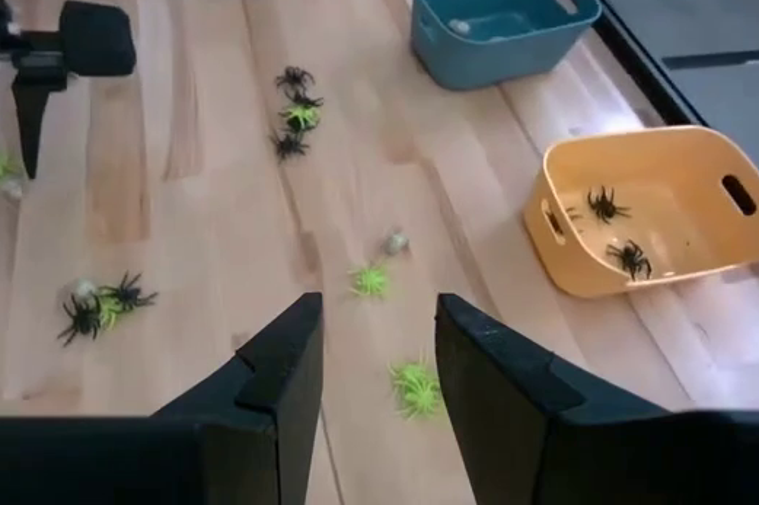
the blue plastic tray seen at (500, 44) approach depth from the jaw tips (centimeters): 30.8
sideways move to the black spider seen at (630, 255) (centimeters; count right as positive): 19.8
lateral and vertical end effector move to the blue plastic tray (centimeters; positive means right and down): [11.3, -6.8]
the black spider seen at (630, 255) depth (centimeters): 34.3
